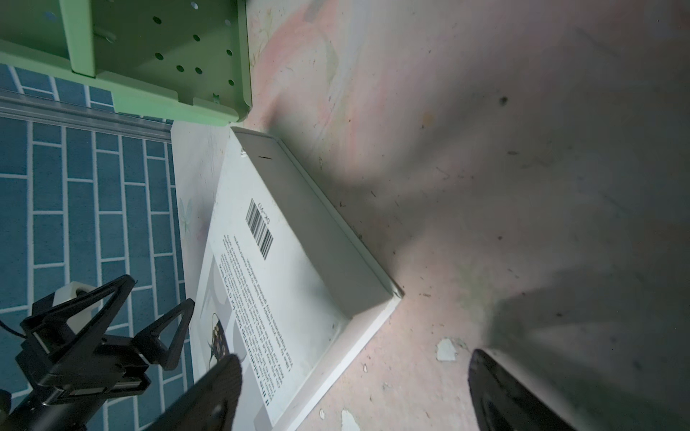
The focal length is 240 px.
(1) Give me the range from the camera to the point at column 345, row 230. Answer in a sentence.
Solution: Looking through the camera, the point at column 345, row 230 is about 157 mm away.
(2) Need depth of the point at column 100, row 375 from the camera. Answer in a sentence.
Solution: From where the picture was taken, the point at column 100, row 375 is about 219 mm away.
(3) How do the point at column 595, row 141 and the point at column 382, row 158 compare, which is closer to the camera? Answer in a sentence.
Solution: Between the point at column 382, row 158 and the point at column 595, row 141, the nearer to the camera turns out to be the point at column 595, row 141.
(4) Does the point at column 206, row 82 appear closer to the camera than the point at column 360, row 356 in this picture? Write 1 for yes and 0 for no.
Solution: 0
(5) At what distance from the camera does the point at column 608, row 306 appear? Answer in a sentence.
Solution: Along the camera's viewing axis, the point at column 608, row 306 is 79 mm out.
